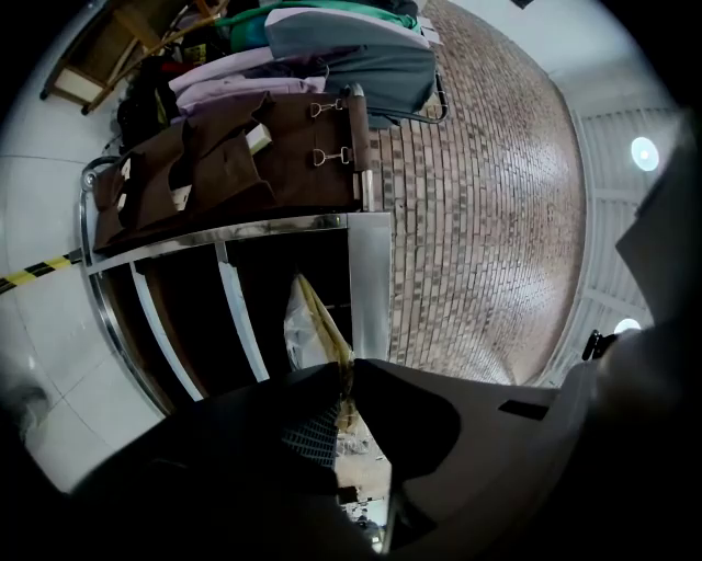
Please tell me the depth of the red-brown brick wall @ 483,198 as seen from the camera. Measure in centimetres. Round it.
80 cm

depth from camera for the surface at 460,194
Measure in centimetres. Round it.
77 cm

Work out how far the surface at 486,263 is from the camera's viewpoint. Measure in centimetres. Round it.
91 cm

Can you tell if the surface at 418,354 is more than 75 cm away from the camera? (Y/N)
Y

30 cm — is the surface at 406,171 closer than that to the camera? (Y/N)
N

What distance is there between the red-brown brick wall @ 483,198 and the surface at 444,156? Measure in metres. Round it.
0.37 m

